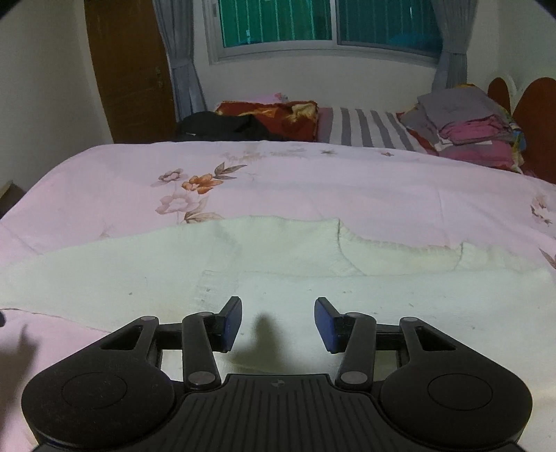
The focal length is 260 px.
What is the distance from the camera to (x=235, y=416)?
4.4 centimetres

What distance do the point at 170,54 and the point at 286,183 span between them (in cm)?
178.1

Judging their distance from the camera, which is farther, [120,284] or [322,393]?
[120,284]

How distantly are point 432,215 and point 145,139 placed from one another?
2.367 metres

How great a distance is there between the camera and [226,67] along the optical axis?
153.7cm

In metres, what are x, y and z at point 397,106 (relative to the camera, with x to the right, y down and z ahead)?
(0.846, -0.920, 1.487)

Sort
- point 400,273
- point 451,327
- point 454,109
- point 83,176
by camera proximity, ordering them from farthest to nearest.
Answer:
1. point 454,109
2. point 83,176
3. point 400,273
4. point 451,327

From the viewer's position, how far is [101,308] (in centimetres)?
20.4

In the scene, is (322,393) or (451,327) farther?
(451,327)

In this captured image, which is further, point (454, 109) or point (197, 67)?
point (197, 67)

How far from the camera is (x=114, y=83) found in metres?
1.669

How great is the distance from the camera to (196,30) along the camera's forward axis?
134.4 centimetres

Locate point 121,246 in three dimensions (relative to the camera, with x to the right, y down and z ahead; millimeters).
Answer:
(-180, 8, 266)

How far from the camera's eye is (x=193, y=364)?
6.2 centimetres

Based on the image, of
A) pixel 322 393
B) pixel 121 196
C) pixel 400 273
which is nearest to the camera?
pixel 322 393

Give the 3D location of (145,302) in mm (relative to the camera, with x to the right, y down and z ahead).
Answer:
(-117, 57, 208)

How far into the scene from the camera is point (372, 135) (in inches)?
45.86

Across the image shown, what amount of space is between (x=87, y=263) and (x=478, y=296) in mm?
415

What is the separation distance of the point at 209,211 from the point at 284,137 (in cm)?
80.3

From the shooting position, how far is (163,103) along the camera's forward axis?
1758mm

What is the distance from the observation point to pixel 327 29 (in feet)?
4.215

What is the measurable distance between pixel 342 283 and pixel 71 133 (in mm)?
2682

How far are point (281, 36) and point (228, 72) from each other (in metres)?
0.461
